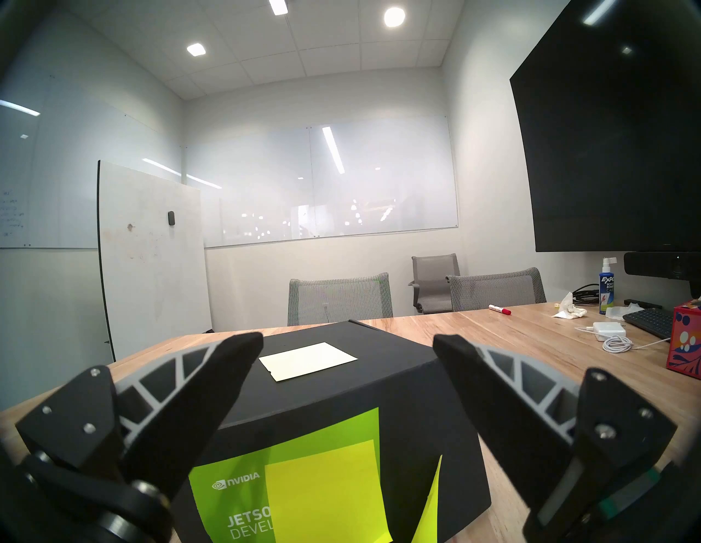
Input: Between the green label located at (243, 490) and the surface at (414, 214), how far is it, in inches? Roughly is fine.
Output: 110 in
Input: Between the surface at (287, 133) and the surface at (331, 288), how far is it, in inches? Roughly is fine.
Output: 93 in
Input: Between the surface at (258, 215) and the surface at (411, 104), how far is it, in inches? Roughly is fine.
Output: 81 in
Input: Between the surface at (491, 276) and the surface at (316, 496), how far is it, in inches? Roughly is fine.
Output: 47 in
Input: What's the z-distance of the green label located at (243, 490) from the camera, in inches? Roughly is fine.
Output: 5 in
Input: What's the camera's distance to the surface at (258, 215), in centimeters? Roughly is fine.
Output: 289 cm
